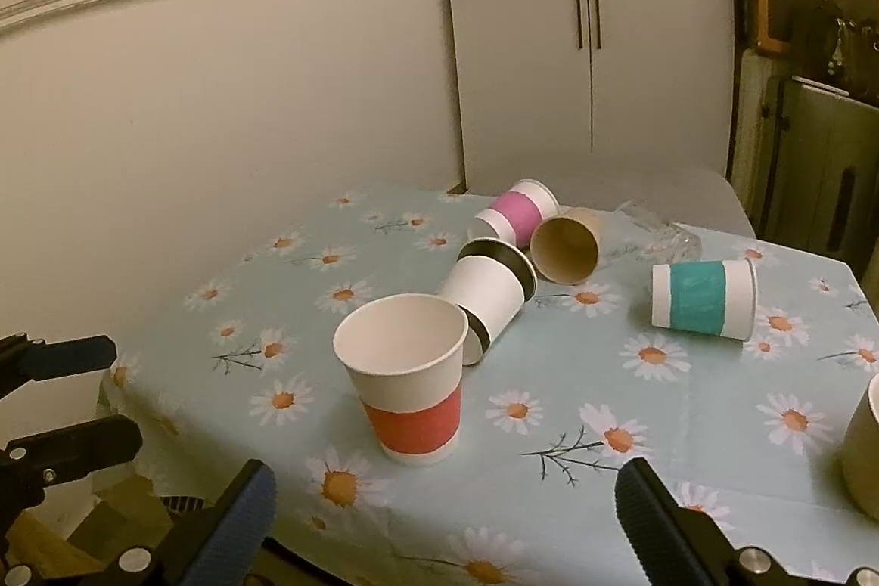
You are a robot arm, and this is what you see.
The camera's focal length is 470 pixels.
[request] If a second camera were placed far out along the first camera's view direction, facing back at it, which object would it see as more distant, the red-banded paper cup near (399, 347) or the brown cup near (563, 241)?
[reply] the red-banded paper cup
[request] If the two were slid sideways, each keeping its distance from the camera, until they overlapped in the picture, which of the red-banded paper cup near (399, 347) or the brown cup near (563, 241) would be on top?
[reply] the red-banded paper cup
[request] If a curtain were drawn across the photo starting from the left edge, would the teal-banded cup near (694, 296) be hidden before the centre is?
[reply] no
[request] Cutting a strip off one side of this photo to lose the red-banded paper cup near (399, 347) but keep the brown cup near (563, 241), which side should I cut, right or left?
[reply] left
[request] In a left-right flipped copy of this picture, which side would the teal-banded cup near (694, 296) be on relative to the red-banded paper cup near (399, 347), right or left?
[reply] left
